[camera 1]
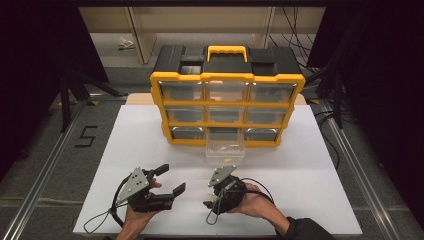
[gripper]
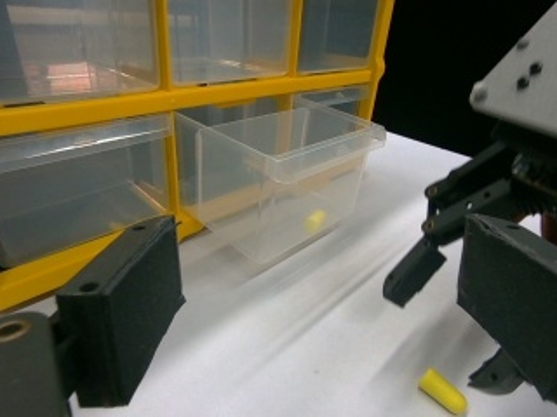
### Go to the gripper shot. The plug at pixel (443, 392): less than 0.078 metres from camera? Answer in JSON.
{"result": false}

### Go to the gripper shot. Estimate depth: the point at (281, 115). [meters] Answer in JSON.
{"result_m": 0.305}

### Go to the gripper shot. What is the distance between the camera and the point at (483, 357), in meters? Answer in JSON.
{"result_m": 0.231}

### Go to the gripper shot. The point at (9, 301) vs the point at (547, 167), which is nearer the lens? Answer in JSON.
{"result": "point at (547, 167)"}

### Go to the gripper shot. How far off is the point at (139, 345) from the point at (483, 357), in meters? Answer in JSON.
{"result_m": 0.229}

